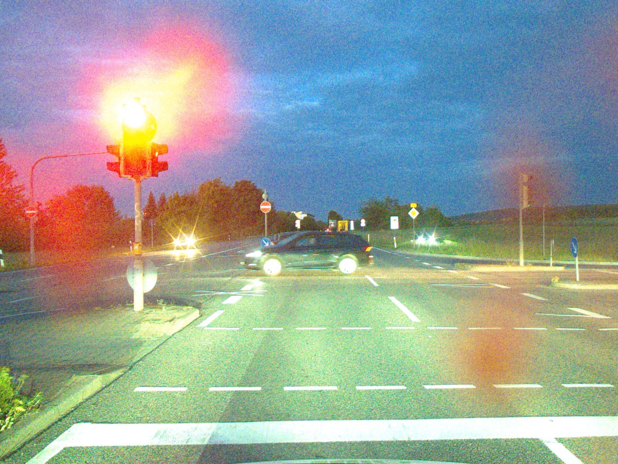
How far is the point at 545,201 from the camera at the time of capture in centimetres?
3288

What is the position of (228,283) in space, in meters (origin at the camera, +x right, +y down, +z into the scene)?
(-2.36, 1.43, 18.31)

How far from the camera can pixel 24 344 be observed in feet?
27.7

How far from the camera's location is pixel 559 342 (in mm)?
8625

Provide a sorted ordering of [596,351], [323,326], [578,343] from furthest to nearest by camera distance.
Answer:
[323,326]
[578,343]
[596,351]

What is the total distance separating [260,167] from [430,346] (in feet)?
90.1

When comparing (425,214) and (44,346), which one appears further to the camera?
(425,214)

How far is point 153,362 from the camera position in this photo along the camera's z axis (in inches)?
289

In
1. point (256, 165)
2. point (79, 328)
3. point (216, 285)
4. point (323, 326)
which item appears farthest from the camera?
point (256, 165)

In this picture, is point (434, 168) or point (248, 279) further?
point (434, 168)

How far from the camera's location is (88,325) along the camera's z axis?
372 inches

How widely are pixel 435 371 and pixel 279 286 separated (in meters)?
10.7

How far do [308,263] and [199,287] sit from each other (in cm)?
513

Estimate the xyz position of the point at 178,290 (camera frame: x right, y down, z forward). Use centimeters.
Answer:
(-335, 145, 1615)

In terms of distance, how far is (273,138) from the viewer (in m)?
34.9

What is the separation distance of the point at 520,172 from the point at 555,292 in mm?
10600

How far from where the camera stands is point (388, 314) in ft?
37.5

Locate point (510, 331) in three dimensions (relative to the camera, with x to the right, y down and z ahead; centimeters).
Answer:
(310, 146, 950)

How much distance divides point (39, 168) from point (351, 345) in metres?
31.4

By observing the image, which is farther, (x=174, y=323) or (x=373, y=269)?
(x=373, y=269)

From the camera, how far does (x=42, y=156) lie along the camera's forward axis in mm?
35005

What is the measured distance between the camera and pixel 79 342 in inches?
336

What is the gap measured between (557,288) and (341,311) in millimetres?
8175
